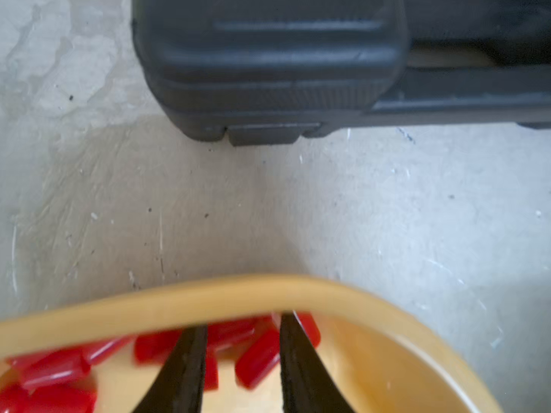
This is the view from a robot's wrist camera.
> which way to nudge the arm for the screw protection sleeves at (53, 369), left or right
left
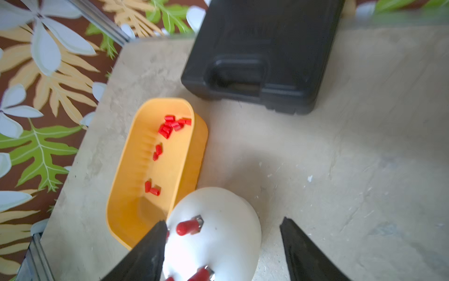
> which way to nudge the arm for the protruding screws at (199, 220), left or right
left
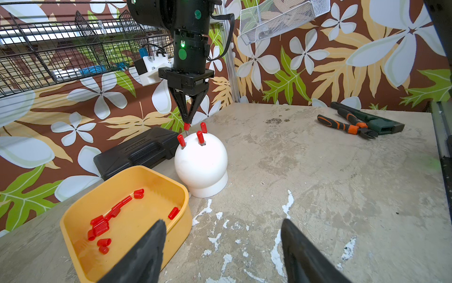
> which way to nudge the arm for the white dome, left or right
left
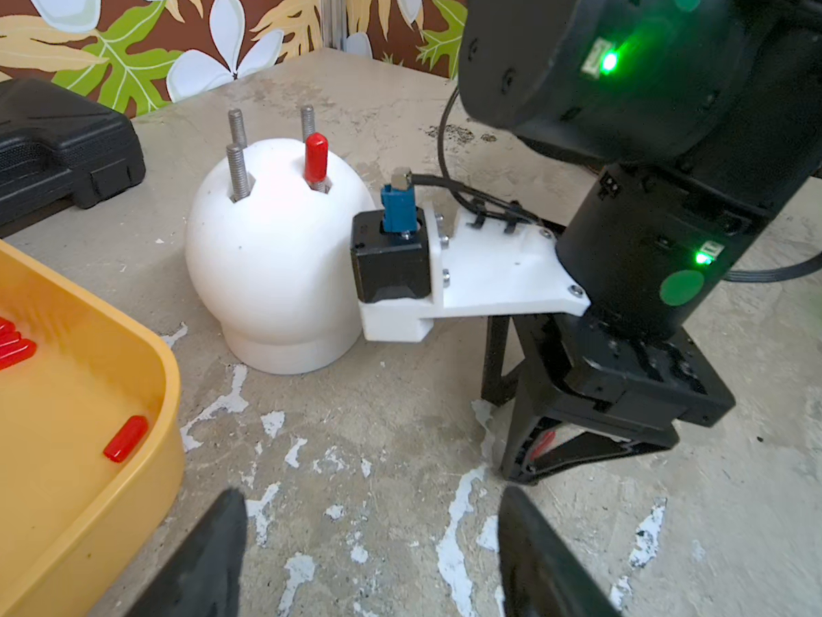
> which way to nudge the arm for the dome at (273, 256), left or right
left
